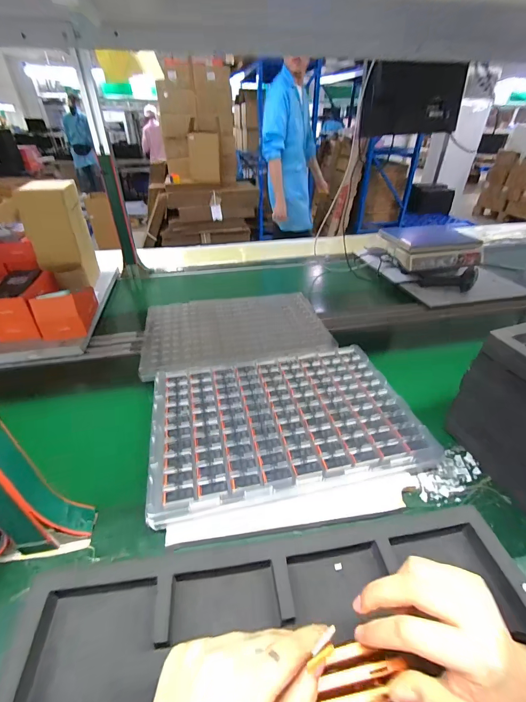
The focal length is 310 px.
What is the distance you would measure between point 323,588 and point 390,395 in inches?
14.24

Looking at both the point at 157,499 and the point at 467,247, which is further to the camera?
the point at 467,247

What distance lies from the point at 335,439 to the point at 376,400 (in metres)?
0.133

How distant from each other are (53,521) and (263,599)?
0.284 meters

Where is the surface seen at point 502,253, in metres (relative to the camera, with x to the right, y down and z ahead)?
(1.083, -0.440, 1.417)

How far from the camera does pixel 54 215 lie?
0.888 metres

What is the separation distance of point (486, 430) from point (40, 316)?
953 mm

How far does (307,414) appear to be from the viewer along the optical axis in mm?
562

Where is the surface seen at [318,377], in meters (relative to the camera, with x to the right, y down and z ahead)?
(0.113, 0.055, 0.644)

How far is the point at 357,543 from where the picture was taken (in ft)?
1.150

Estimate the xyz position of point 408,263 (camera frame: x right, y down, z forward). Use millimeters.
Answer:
(521, -314, 1125)

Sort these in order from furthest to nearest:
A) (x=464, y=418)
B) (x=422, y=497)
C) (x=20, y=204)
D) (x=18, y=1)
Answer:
(x=18, y=1)
(x=20, y=204)
(x=464, y=418)
(x=422, y=497)

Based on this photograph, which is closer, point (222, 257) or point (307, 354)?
point (307, 354)

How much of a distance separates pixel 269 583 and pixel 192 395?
0.349 metres

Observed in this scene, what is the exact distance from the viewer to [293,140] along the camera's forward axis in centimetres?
195.1

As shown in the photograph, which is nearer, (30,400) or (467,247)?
(30,400)

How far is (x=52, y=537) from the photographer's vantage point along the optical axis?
417 millimetres

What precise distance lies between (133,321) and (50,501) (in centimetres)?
97.9

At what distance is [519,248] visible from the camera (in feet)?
4.536

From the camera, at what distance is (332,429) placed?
53.4 centimetres

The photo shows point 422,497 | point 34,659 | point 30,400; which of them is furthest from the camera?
point 30,400

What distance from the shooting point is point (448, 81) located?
3.725 feet

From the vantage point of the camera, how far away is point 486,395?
0.507 meters
